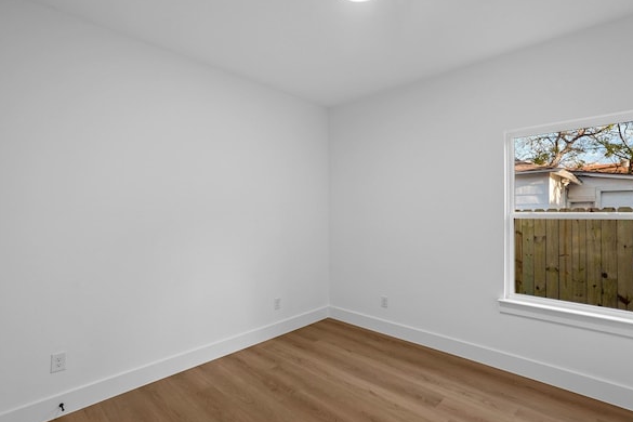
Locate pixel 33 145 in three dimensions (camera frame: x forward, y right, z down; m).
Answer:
(2.03, -1.77, -0.41)

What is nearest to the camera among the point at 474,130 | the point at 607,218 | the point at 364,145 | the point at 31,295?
the point at 31,295

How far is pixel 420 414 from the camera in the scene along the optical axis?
220 centimetres

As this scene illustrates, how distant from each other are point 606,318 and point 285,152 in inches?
119

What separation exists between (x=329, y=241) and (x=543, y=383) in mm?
2415

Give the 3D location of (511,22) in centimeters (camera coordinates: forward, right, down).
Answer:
(232, 135, -131)

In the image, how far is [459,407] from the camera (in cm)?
228

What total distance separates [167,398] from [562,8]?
374 cm

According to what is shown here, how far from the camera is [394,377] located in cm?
267

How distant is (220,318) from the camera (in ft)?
9.86

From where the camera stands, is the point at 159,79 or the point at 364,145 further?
the point at 364,145

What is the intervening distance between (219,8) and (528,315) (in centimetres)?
321

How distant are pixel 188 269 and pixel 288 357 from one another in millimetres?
1184

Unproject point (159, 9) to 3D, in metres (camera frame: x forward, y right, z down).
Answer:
(2.15, -1.03, -1.33)

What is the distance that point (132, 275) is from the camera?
2.46 m

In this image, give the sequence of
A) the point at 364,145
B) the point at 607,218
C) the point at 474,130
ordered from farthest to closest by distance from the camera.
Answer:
the point at 364,145, the point at 474,130, the point at 607,218

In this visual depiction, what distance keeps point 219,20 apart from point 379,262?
270 cm

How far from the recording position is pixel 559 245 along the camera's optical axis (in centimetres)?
271

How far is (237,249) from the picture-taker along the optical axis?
316 cm

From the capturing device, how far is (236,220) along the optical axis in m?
3.16

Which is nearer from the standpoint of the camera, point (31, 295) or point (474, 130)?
point (31, 295)

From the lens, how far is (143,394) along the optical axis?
94.0 inches
